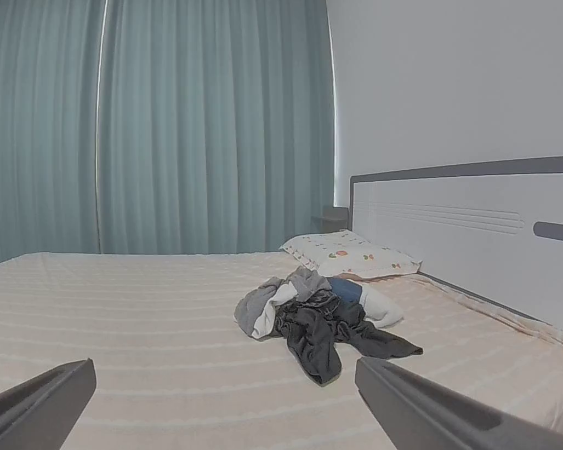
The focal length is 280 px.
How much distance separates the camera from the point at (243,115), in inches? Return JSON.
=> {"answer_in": 74.3}
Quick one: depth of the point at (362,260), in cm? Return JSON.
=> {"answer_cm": 116.7}
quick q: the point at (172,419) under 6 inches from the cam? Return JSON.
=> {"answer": false}
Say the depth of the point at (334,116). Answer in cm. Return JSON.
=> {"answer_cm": 203.8}
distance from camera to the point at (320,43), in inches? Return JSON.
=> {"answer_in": 77.2}
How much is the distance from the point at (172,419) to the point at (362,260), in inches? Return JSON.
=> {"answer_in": 37.4}
